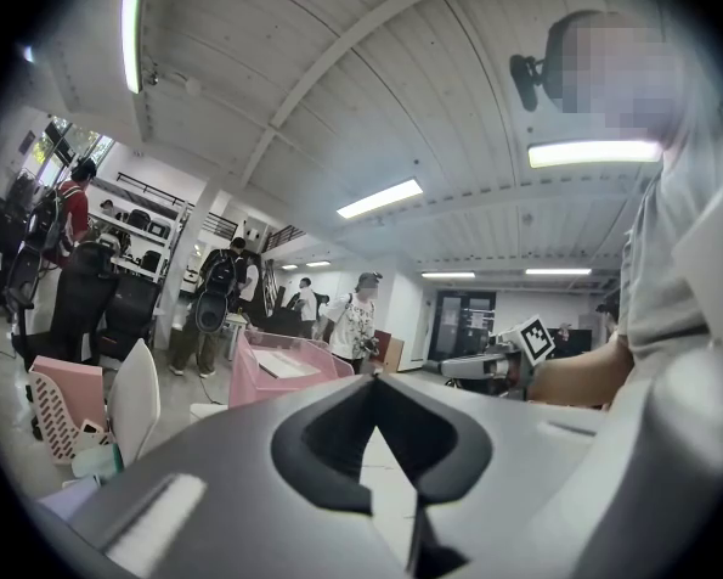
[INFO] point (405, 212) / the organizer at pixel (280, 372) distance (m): 2.80
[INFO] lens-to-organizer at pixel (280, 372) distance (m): 0.39
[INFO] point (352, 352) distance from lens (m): 1.74
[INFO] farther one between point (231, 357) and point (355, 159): point (231, 357)
